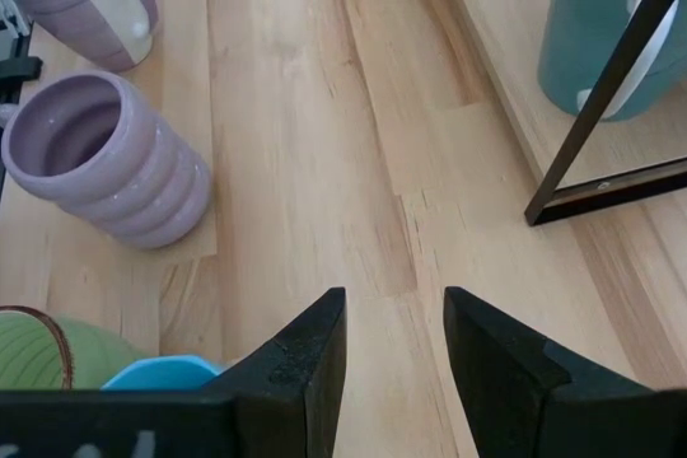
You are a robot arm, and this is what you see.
Query: If the ringed purple mug located at (x=97, y=157) and the blue mug located at (x=588, y=23) were packed into a tray keeping their left-to-right order from the photo, which end would the ringed purple mug located at (x=97, y=157) go in, right or left?
(A) right (B) left
Result: B
Query: In a mirrored copy of this image, which would be further right, the blue mug located at (x=588, y=23) or the ringed purple mug located at (x=97, y=157)?
(A) the ringed purple mug (B) the blue mug
Result: A
Query: If a scanner read this picture from top to bottom, which of the ringed purple mug located at (x=97, y=157) or the blue mug located at (x=588, y=23) would get scanned first?
(A) the ringed purple mug (B) the blue mug
Result: B
